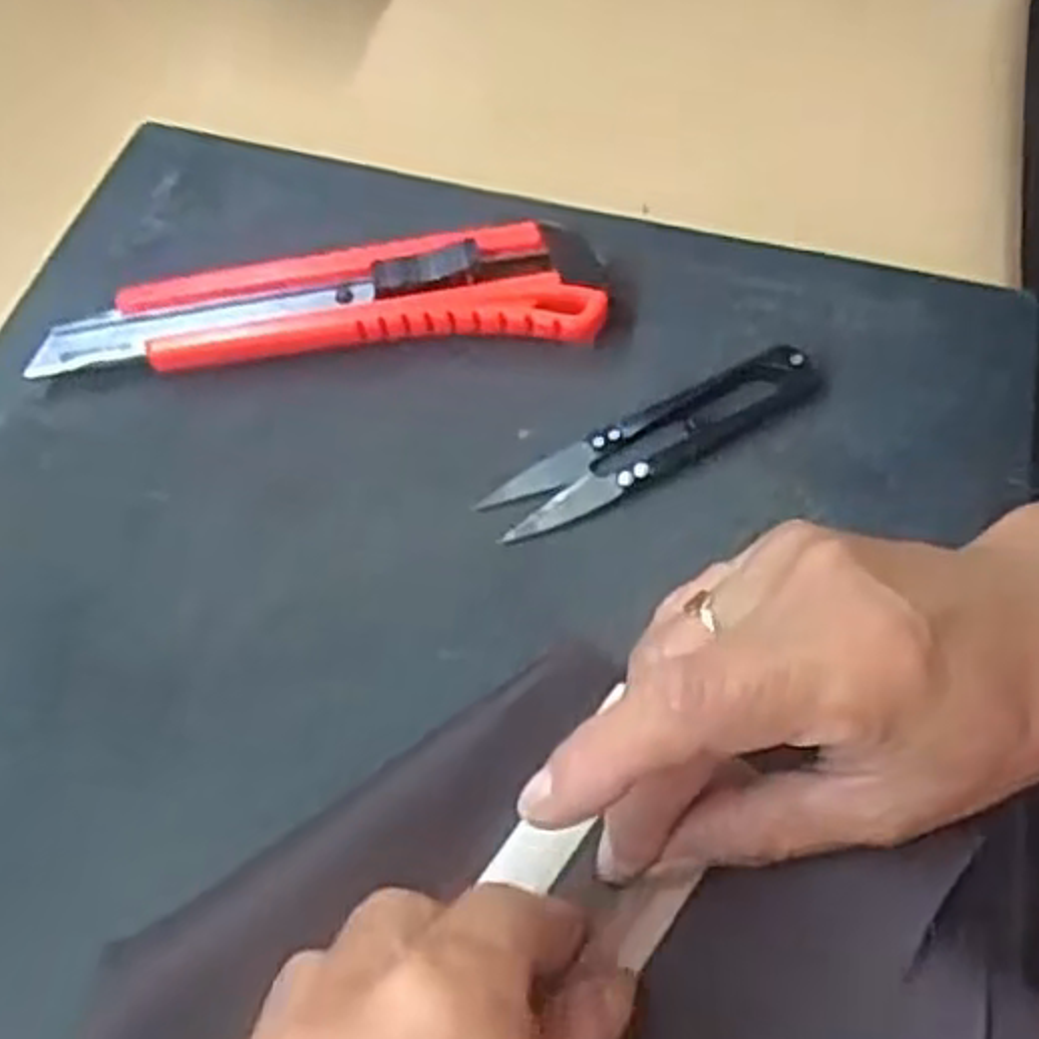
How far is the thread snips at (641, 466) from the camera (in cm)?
34.0
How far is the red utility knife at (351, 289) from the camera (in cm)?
35.4
